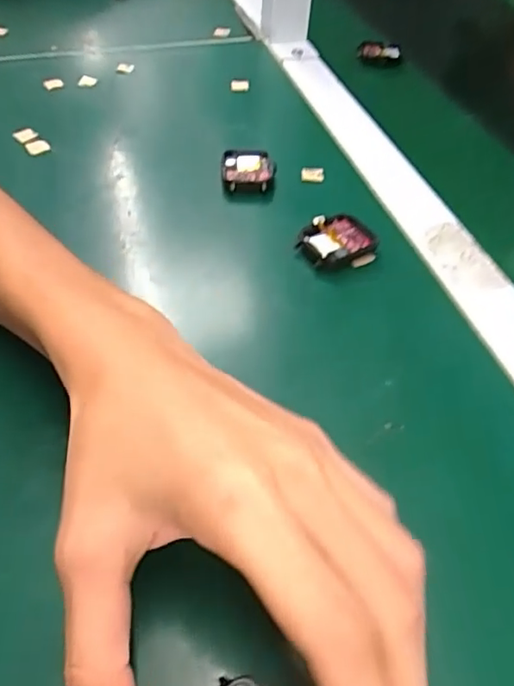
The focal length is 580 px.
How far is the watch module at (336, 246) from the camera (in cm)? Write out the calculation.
Edges: (296, 243), (377, 242)
Real size ~ 5.2 cm
Size in pixels = sqrt((377 - 296)**2 + (243 - 242)**2) = 81 px
Distance from the camera = focal length * real size / size in pixels = 580 * 5.2 / 81 = 37.2 cm
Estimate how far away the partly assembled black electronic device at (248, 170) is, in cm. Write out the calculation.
Edges: (221, 172), (275, 172)
Real size ~ 4.0 cm
Size in pixels = 275 - 221 = 54 px
Distance from the camera = focal length * real size / size in pixels = 580 * 4.0 / 54 = 43.0 cm
